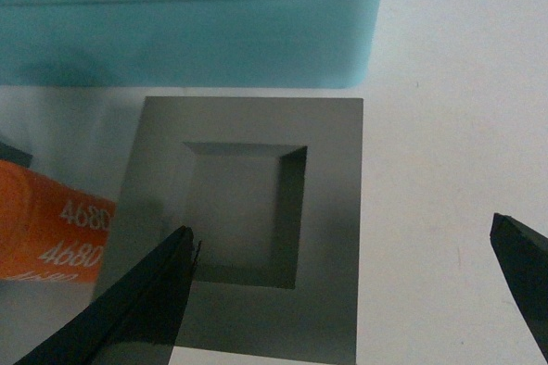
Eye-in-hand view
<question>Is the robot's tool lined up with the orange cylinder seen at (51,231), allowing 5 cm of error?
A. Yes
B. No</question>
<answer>B. No</answer>
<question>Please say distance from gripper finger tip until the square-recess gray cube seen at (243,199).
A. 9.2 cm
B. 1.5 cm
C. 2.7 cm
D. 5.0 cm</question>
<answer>D. 5.0 cm</answer>
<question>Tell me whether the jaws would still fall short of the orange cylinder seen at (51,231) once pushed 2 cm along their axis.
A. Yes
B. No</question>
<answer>A. Yes</answer>
